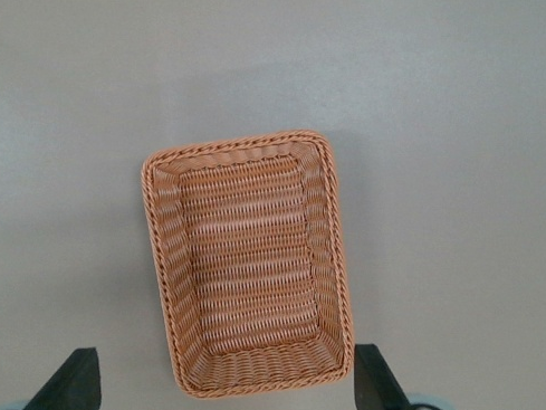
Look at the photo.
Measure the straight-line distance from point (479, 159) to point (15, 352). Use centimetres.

73 centimetres

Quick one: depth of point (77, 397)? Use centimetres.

13 centimetres

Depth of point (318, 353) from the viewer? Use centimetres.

62 centimetres

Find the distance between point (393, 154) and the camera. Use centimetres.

60 centimetres

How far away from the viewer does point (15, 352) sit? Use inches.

25 inches

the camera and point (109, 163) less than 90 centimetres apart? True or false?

true

